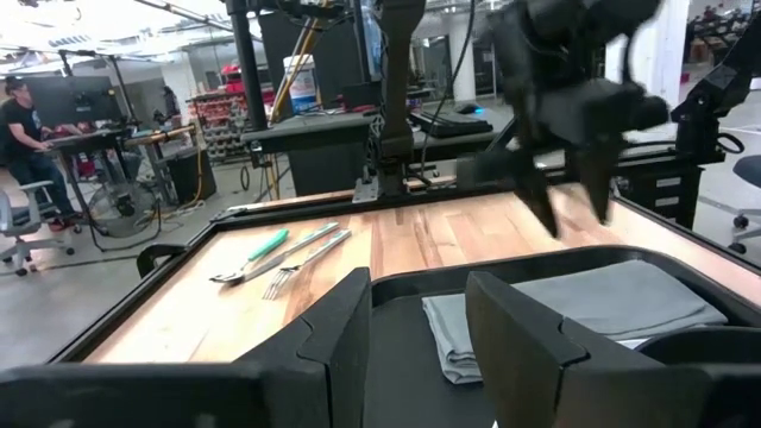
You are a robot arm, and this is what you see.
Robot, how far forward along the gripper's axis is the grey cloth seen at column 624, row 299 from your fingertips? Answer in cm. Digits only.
22.0
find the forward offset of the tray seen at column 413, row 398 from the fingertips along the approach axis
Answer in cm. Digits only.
14.2
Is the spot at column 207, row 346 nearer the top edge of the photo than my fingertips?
no
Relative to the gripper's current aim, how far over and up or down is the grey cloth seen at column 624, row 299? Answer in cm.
21.8 to the right; 14.2 down
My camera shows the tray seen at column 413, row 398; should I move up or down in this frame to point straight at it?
down
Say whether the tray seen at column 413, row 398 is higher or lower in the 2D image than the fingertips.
lower
